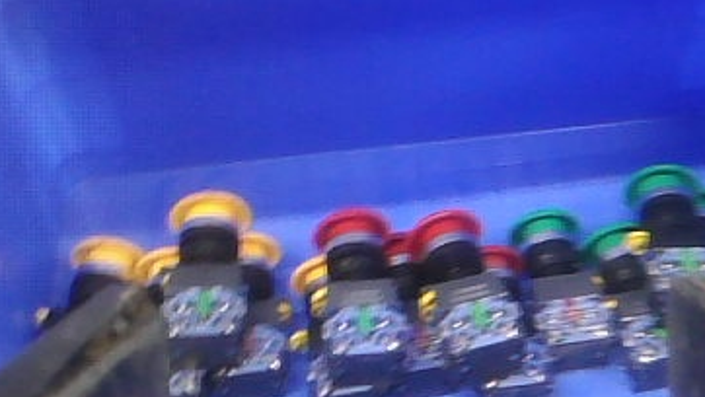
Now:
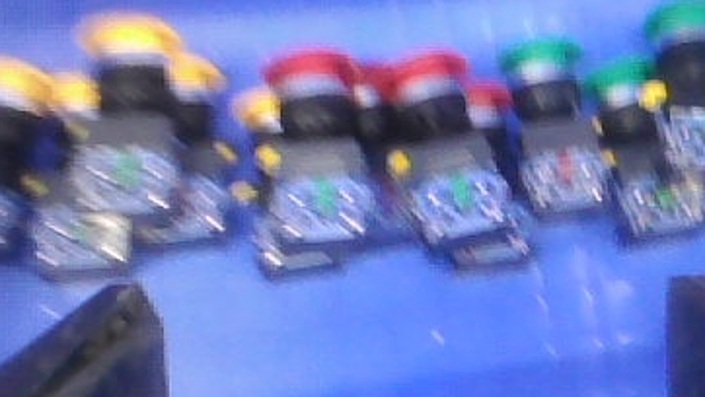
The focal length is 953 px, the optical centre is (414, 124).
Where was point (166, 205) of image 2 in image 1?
[232, 329]
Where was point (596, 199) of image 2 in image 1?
[602, 336]
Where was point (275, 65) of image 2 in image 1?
[323, 227]
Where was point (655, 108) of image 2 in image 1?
[641, 250]
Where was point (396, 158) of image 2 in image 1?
[425, 297]
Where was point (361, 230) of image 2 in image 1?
[397, 350]
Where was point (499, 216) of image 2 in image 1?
[514, 335]
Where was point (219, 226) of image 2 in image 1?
[277, 365]
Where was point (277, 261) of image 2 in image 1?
[327, 392]
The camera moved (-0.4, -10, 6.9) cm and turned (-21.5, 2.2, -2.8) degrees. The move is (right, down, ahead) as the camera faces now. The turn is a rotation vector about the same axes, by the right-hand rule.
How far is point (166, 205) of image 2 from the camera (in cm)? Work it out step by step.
Same point in image 1: (232, 329)
Lens distortion: small
Corrected for the turn = (232, 329) rotated by (21.5, -2.2, 2.8) degrees = (194, -43)
Parallax in y = -43 − 205 = -248 px
Pixels from centre = -43 − 124 = -167 px
Depth = (focal length × move down − pixels from centre × move ahead) / parallax = (953 × (-10) − (-167) × 6.9) / (-248) = (-9530 − (-1152.3)) / (-248) = -8377.7 / (-248) = 33.8 cm
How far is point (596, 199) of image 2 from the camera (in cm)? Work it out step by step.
Same point in image 1: (602, 336)
Lens distortion: small
Corrected for the turn = (602, 336) rotated by (21.5, -2.2, 2.8) degrees = (560, -18)
Parallax in y = -18 − 199 = -217 px
Pixels from centre = -18 − 124 = -142 px
Depth = (focal length × move down − pixels from centre × move ahead) / parallax = (953 × (-10) − (-142) × 6.9) / (-217) = (-9530 − (-979.8)) / (-217) = -8550.2 / (-217) = 39.4 cm
